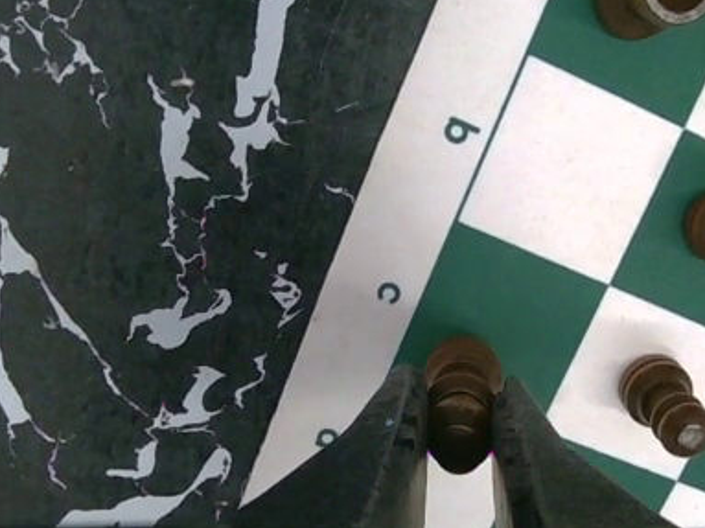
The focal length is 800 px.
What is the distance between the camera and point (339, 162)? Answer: Around 0.17 m
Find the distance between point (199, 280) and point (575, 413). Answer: Around 0.09 m
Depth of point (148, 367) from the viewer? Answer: Around 0.18 m
